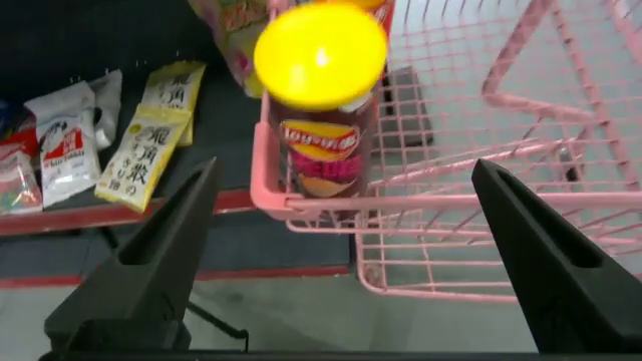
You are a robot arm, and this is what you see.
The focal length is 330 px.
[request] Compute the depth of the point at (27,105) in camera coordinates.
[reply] 64.4 cm
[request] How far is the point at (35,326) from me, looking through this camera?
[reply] 115.8 cm
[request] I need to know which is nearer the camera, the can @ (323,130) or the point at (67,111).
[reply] the can @ (323,130)
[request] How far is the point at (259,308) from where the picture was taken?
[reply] 96.0 cm
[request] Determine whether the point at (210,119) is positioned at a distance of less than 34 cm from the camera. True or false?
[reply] false
